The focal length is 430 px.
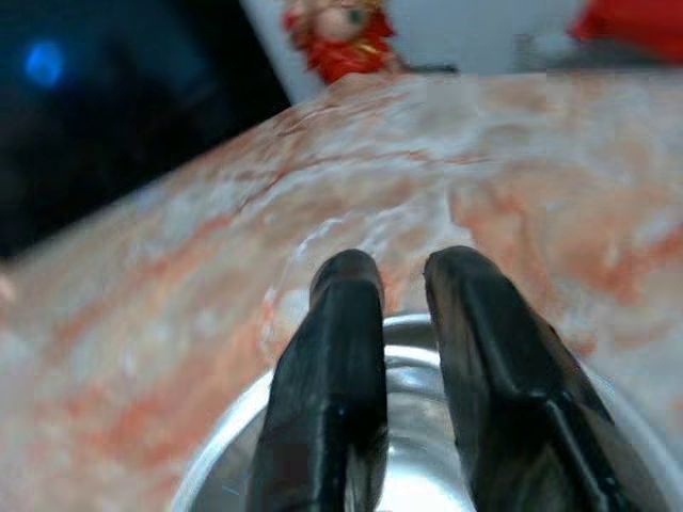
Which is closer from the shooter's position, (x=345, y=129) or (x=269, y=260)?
(x=269, y=260)

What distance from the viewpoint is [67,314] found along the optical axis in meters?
0.473

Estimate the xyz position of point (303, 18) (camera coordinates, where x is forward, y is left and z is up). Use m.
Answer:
(1.113, 0.091, 0.605)

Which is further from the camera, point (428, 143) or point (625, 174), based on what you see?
point (428, 143)

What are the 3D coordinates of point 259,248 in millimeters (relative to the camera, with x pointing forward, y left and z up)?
(408, 75, 3)

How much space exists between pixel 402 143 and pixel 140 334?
31.6cm

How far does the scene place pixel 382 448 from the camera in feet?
0.219

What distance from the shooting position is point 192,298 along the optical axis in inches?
15.26

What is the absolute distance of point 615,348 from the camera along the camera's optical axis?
0.651ft

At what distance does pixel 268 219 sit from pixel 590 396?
1.332 feet

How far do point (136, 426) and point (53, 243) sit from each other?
686mm

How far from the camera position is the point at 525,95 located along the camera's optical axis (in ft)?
1.386

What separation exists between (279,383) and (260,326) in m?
0.255

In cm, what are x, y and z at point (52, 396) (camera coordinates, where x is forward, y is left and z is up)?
(35.5, 23.6, -12.0)

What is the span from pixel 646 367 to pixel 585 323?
33mm

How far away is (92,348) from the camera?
15.41 inches

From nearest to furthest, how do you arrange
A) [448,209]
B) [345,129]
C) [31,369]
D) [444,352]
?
[444,352] < [448,209] < [31,369] < [345,129]

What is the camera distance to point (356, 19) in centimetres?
113.1

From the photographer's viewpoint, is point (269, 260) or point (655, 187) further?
point (269, 260)

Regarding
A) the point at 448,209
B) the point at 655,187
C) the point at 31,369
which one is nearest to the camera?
the point at 655,187

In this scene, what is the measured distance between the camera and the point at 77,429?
0.308 meters

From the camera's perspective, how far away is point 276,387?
65 millimetres

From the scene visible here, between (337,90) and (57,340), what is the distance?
54.3 centimetres
